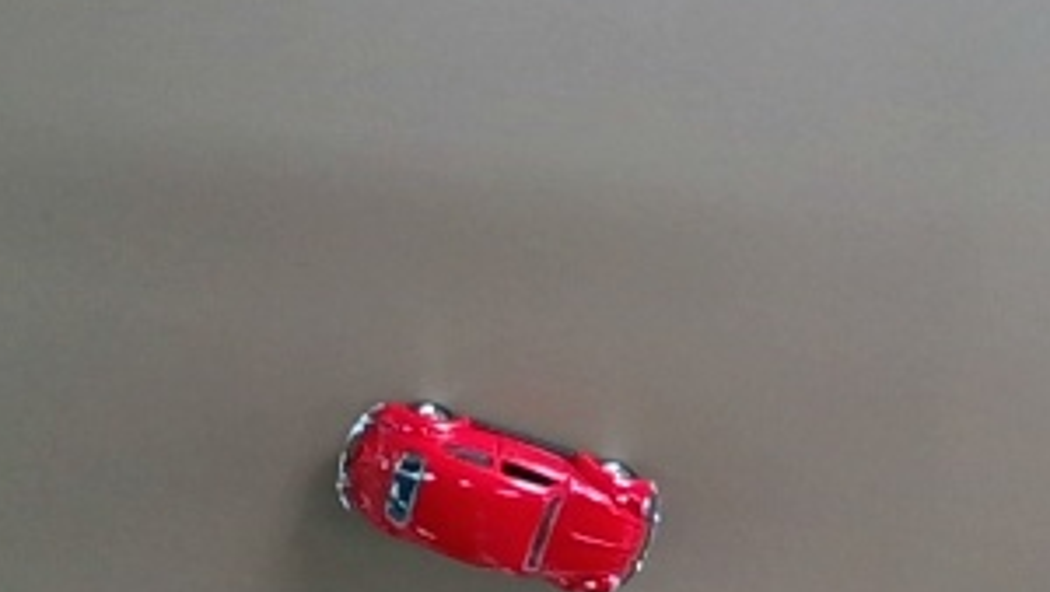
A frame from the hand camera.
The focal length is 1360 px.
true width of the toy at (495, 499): 46 millimeters
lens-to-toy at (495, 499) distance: 454 millimeters
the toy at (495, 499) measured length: 109 millimeters
